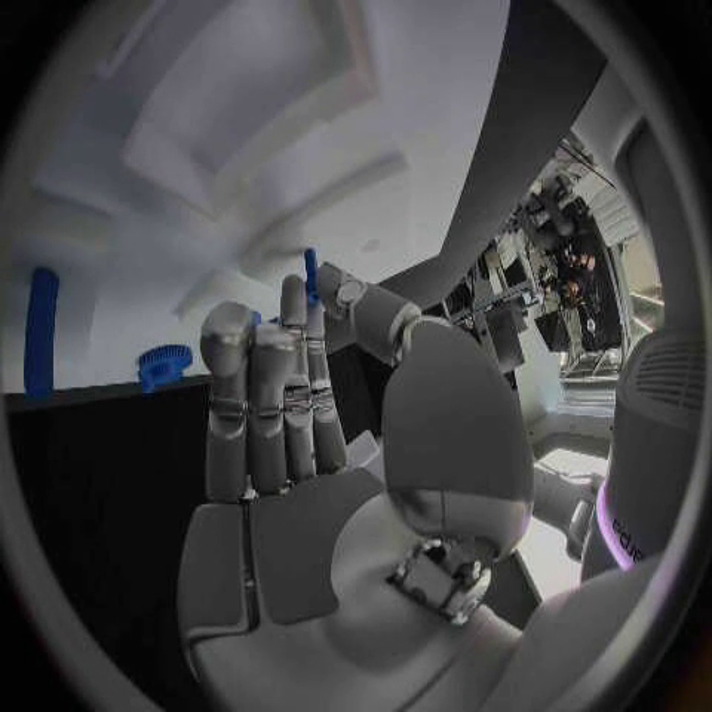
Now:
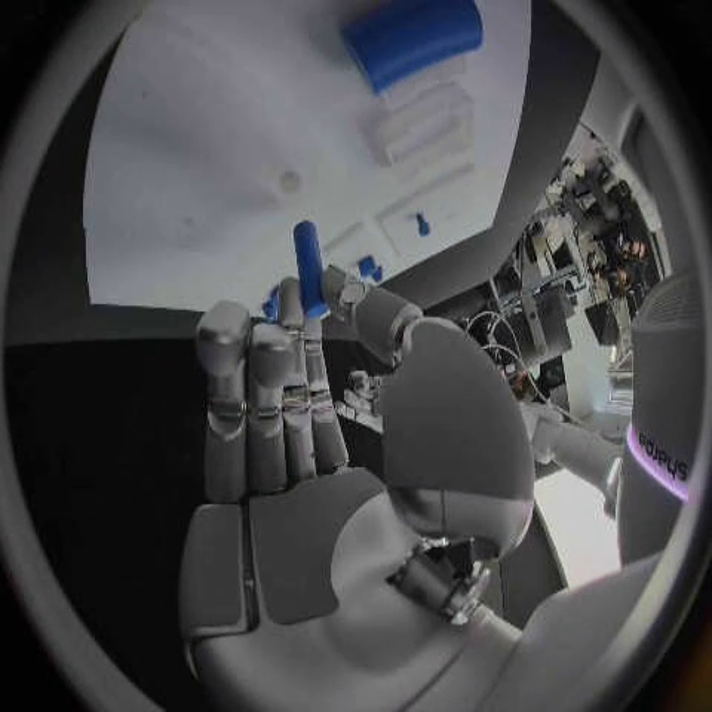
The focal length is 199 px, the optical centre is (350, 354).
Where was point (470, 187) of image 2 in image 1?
[402, 199]
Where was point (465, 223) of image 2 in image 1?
[399, 252]
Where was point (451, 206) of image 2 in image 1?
[371, 232]
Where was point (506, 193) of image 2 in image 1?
[463, 210]
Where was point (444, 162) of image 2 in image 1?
[336, 150]
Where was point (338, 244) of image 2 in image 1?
[192, 307]
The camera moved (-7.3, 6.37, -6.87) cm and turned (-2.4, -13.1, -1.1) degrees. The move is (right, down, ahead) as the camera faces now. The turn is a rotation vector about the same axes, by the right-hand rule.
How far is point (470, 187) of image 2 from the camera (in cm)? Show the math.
In image 1: (402, 199)
Lens distortion: too large to triangulate
Estimated depth ≈ 16.5 cm
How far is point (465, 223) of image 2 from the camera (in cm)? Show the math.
In image 1: (399, 252)
Lens distortion: too large to triangulate
Estimated depth ≈ 23.4 cm
